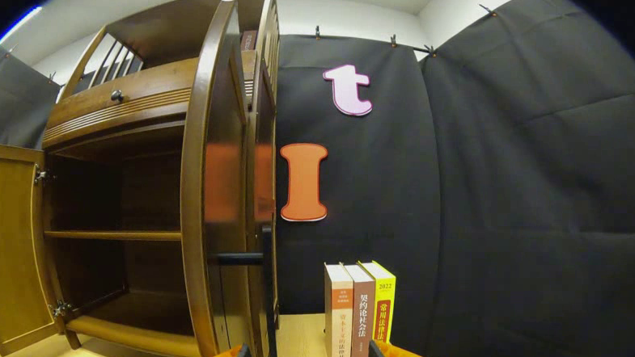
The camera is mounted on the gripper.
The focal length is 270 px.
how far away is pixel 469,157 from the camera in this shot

0.879 metres.

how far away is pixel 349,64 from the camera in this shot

1.043 metres.

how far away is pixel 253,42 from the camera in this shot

0.664 metres.

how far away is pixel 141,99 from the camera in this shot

0.387 metres.

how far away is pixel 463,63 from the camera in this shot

0.892 metres.

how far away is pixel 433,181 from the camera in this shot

0.970 metres.

